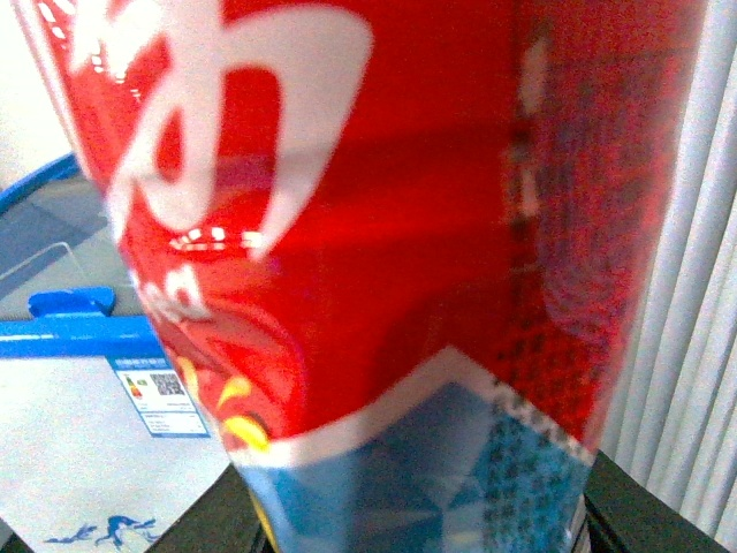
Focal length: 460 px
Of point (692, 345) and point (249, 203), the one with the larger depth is point (692, 345).
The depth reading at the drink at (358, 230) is five centimetres.
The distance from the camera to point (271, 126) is five centimetres.
